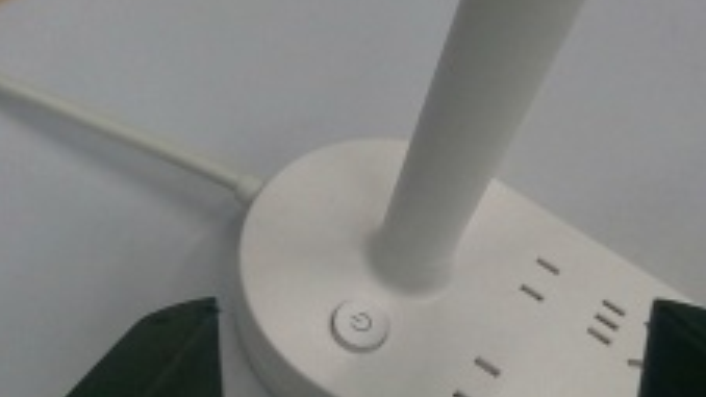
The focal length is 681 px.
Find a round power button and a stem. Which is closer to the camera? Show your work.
Round power button: pixel (364, 329), depth ≈ 18.9 cm
Stem: pixel (460, 130), depth ≈ 14.7 cm
Comparison: 14.7 < 18.9
Answer: stem
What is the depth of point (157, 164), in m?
0.244
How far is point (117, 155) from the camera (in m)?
0.243
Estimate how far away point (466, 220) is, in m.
0.177
